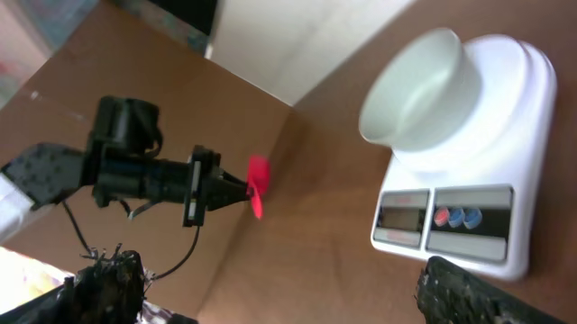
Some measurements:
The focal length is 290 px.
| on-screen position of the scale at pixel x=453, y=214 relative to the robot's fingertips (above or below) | above |
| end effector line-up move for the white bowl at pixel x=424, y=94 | right by 151 mm; up by 5 mm |
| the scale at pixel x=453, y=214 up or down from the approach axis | down |
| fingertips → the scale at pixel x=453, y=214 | 203 mm |
